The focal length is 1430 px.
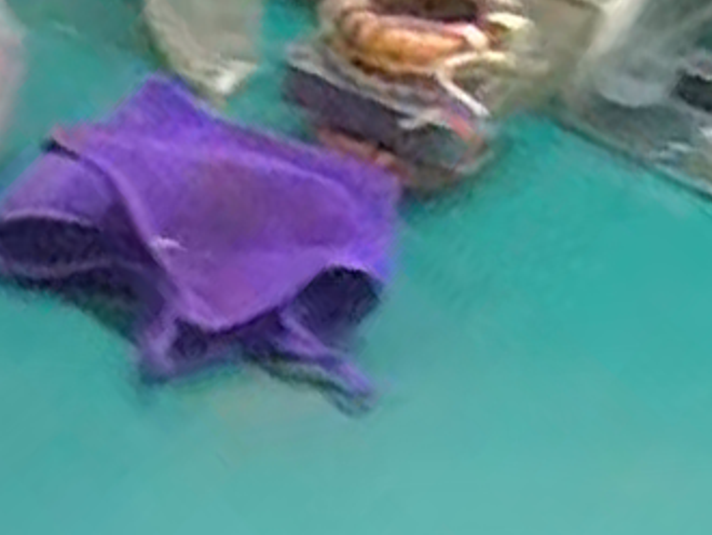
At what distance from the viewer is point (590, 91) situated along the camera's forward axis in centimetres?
69.1

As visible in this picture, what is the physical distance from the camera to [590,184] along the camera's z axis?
64.0cm

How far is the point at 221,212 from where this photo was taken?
20.38 inches

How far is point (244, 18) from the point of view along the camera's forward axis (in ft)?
2.36

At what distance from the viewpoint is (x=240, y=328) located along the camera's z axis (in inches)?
20.23

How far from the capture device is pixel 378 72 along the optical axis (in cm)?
59.6

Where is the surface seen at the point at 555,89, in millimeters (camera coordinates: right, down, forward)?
(91, -81, 676)

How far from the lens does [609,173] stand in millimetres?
645

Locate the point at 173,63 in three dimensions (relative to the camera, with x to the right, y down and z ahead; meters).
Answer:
(-0.089, -0.099, 0.704)

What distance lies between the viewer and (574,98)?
2.245 ft

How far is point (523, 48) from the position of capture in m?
0.62

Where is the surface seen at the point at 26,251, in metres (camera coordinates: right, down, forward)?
(-0.122, -0.006, 0.527)
